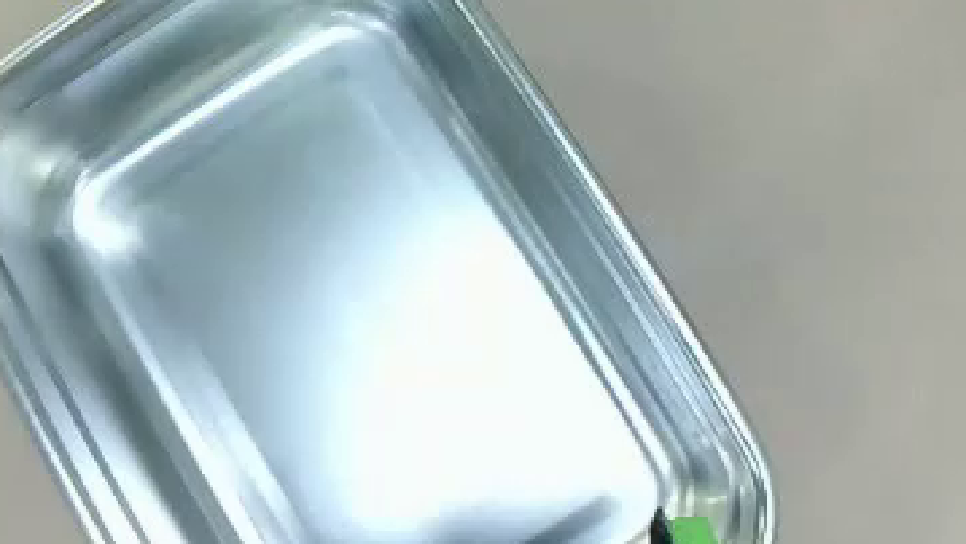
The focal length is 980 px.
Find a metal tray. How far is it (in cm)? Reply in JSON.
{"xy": [361, 381], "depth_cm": 24.7}
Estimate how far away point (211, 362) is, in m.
0.253
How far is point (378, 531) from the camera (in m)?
0.242
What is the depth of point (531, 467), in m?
0.239
